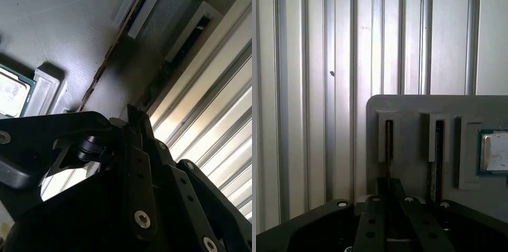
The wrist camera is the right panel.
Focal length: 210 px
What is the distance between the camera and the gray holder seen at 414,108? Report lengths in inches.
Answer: 6.6 inches.
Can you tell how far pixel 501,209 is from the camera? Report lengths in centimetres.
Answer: Depth: 17.8 centimetres.
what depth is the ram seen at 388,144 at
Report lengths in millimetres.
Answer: About 155 millimetres from the camera.
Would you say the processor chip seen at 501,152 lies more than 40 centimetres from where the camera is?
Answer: Nope.
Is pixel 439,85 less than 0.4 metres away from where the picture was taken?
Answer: Yep.
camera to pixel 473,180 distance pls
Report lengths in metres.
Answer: It's 0.168 metres away.
